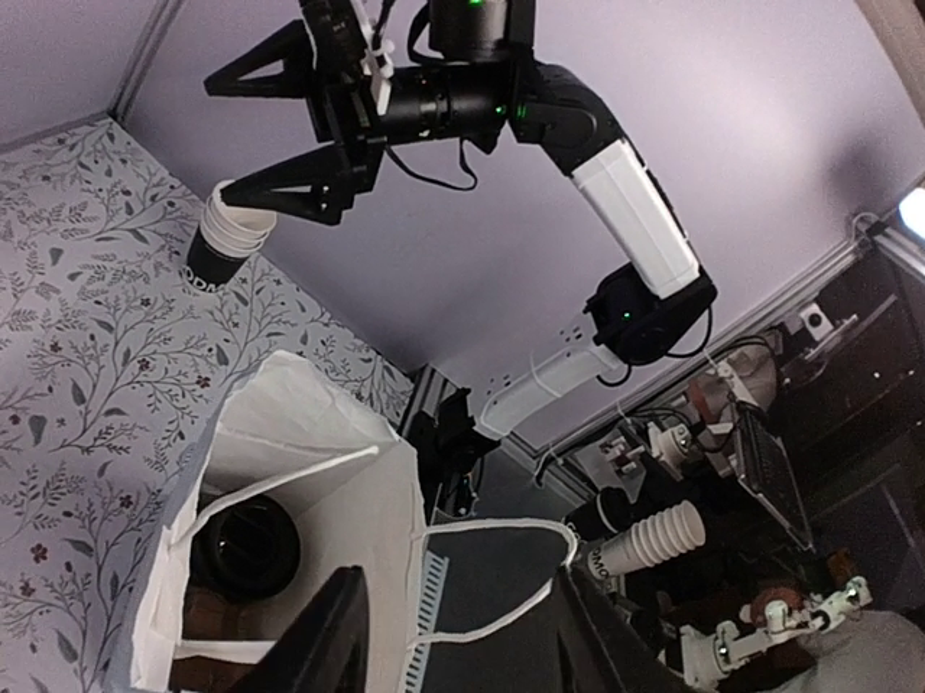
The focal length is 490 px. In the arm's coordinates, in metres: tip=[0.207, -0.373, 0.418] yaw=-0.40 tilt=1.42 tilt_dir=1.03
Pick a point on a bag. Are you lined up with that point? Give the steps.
Bag: at (291, 439)
Where the gripper would land if lowered vertically: (133, 686)
Offset right in the picture ≈ 0.017 m
Offset up in the picture ≈ 0.173 m
Picture right, in the arm's axes = (cos(yaw), sin(yaw)) = (cos(-0.40), sin(-0.40)) = (0.921, -0.389)
Picture up, in the arm's axes = (-sin(yaw), cos(yaw)) = (0.389, 0.921)
Move = offset right · picture right + offset up · picture up = 0.017 · (0.921, -0.389) + 0.173 · (0.389, 0.921) = (0.083, 0.153) m
New position = tip + move = (0.207, -0.373) + (0.083, 0.153) = (0.290, -0.220) m
Distance to move = √(0.083² + 0.153²) = 0.174 m
Lined up (within 0.02 m)? 0.174 ≥ 0.02, so no
